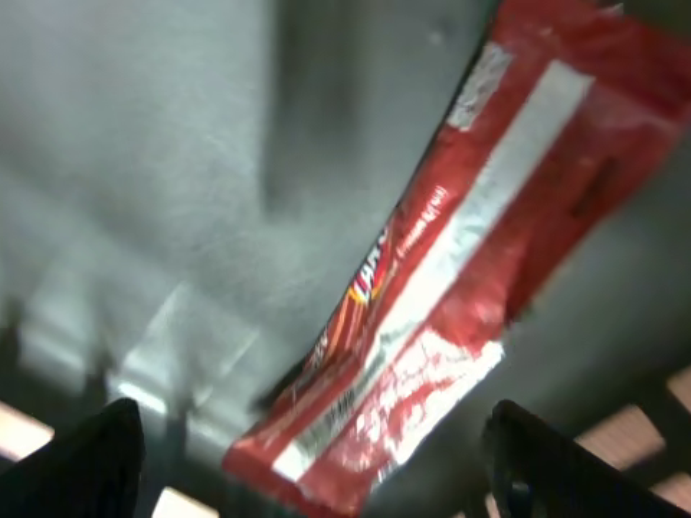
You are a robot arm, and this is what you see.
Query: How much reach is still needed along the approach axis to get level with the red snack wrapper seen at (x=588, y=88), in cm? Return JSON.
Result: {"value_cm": 4.2}
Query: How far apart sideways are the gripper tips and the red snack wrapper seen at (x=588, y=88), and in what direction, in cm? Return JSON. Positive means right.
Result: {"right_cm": 6.4}
